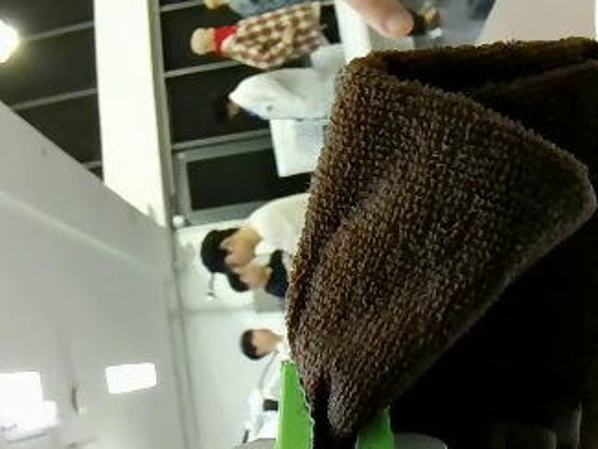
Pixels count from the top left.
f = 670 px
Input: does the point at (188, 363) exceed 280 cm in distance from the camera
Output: yes
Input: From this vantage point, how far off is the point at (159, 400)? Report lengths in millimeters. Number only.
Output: 5076
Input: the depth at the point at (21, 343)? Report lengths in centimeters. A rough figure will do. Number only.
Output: 318
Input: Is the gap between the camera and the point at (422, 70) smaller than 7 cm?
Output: no
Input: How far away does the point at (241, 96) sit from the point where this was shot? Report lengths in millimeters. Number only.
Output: 5227
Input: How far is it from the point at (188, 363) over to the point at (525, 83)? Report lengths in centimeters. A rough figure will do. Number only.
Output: 596
